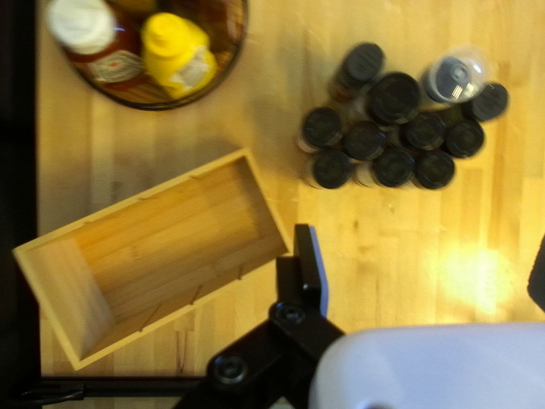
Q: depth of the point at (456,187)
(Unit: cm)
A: 56 centimetres.
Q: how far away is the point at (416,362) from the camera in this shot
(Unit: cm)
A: The depth is 7 centimetres.
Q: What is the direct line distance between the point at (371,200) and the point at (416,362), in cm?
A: Just about 49 centimetres.
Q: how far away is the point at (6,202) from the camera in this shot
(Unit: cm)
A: The camera is 68 centimetres from the point at (6,202).
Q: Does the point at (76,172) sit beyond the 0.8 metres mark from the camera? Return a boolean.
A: false
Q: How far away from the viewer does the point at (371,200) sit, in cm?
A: Maybe 55 centimetres.
